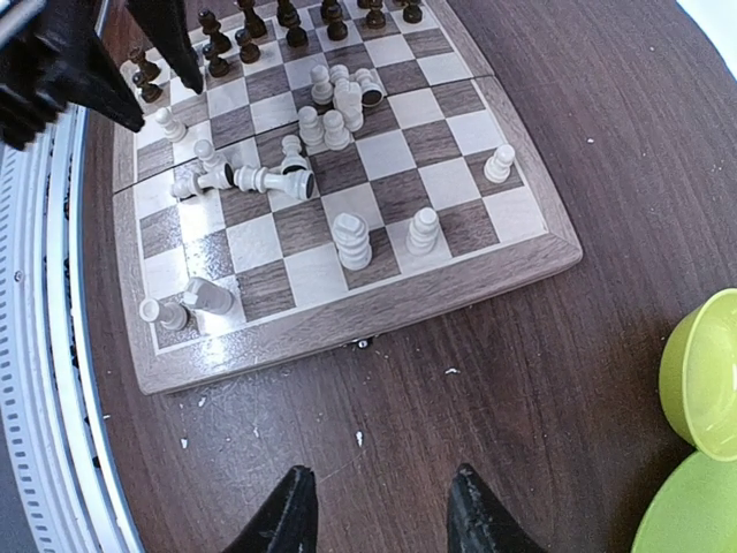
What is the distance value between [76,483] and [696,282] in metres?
0.509

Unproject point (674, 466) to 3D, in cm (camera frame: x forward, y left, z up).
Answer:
(20.5, -22.1, -14.2)

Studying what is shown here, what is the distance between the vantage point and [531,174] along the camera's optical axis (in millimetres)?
229

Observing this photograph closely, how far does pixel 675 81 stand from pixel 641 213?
7.18 inches

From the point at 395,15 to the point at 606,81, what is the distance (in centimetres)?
19.3

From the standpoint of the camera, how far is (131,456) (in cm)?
21.8

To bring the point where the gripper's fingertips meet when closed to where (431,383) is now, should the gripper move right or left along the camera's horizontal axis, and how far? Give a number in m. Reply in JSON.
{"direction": "right", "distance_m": 0.032}

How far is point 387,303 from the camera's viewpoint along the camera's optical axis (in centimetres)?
21.4

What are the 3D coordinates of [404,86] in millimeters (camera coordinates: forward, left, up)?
(246, -21, 127)

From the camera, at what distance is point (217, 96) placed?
0.250m

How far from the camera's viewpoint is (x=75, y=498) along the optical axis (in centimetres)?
20.7

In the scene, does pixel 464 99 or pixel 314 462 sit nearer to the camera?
pixel 314 462

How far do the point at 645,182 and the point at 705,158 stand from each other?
9.6 cm

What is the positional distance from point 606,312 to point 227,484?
275 millimetres

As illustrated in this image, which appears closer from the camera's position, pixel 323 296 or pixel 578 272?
pixel 323 296

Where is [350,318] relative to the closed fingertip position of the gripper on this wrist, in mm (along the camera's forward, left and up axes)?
(121, 15, 30)

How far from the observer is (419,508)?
0.688 feet

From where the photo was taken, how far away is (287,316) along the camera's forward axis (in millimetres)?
214

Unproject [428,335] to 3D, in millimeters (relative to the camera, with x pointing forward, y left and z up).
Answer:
(234, -33, -37)

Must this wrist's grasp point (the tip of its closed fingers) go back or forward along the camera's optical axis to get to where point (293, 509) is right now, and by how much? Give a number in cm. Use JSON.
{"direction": "back", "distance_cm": 2.0}

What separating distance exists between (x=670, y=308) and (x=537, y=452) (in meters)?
0.147

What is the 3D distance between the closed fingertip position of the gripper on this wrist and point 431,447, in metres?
0.140

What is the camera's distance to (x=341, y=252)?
0.670 ft

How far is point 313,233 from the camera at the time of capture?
0.224 m

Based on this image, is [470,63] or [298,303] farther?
[470,63]
